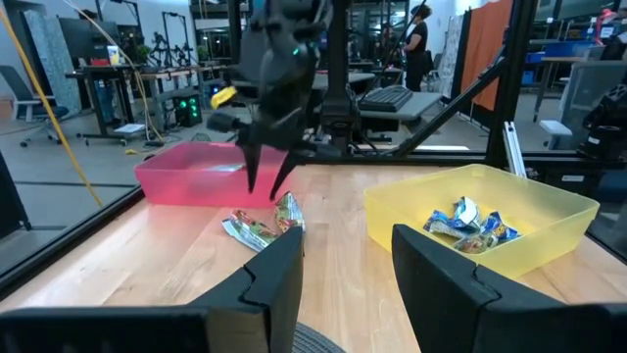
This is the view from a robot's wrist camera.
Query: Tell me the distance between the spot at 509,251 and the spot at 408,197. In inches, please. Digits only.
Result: 7.1
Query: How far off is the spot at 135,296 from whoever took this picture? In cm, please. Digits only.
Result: 35.5
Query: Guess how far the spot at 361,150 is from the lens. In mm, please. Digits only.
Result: 803
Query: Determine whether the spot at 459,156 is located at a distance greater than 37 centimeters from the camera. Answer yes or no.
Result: yes
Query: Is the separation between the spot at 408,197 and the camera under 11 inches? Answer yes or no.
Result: no
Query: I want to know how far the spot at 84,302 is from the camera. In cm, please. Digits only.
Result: 34.8
